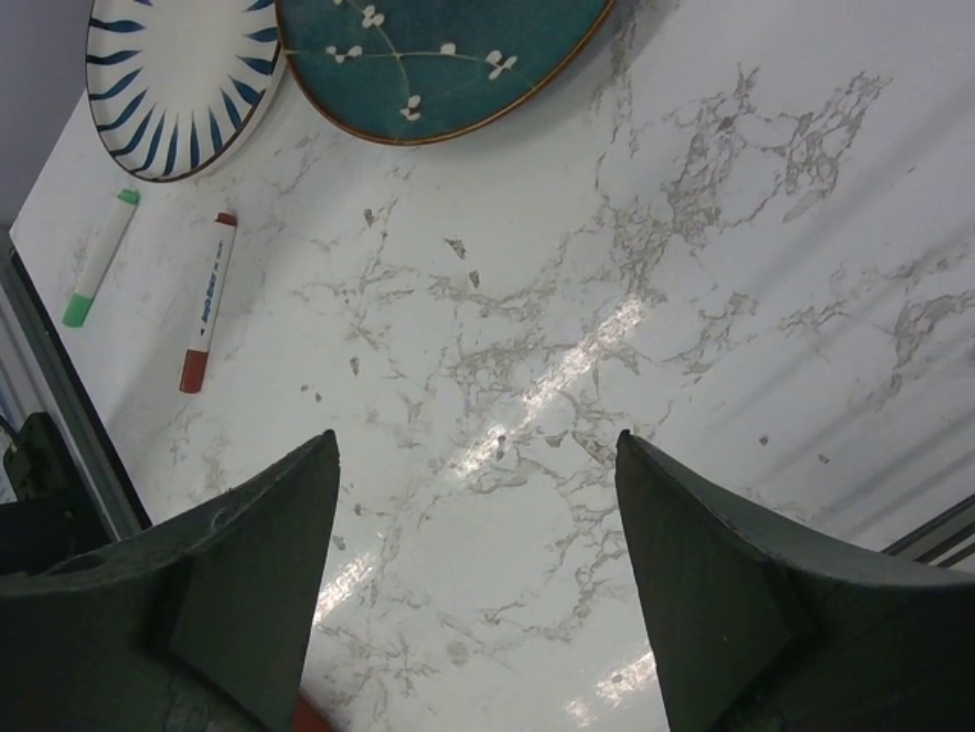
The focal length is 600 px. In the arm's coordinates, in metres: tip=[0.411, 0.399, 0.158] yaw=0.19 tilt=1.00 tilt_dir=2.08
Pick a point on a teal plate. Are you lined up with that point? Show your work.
Teal plate: at (404, 72)
Going straight down, the gripper lands at: (613, 427)
Error right in the picture ~ -0.101 m
Error up in the picture ~ 0.184 m
Picture right, in the arm's axes = (cos(yaw), sin(yaw)) = (cos(0.19), sin(0.19)) = (0.982, 0.189)
Picture up, in the arm's axes = (-sin(yaw), cos(yaw)) = (-0.189, 0.982)
Move = error right * picture right + error up * picture up = -0.101 * (0.982, 0.189) + 0.184 * (-0.189, 0.982) = (-0.134, 0.162) m
Target = tip + move = (0.411, 0.399) + (-0.134, 0.162) = (0.277, 0.561) m
Length of the move = sqrt((-0.134)**2 + 0.162**2) = 0.210 m
Lined up (within 0.02 m)? 0.210 >= 0.02, so no
